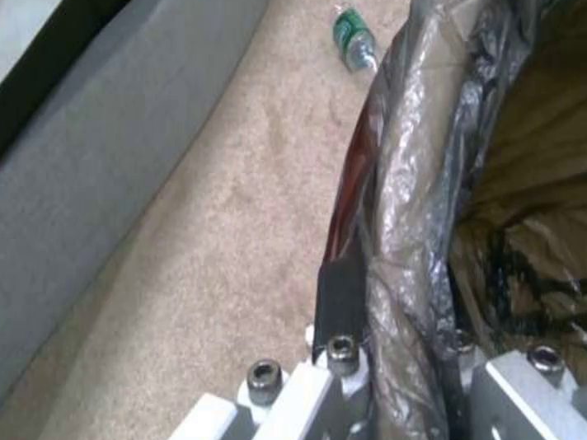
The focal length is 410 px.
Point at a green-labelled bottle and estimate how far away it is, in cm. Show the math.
Location: (354, 37)
Endpoints: (336, 48), (373, 34)
Apparent size = sqrt((373 - 336)^2 + (48 - 34)^2) = 40 px
Physical size: about 7.3 cm
Depth = focal length * physical size / apparent size = 410 * 7.3 / 40 = 74.8 cm
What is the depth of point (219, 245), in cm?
60.4
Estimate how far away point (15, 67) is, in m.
0.386
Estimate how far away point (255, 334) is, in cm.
53.8
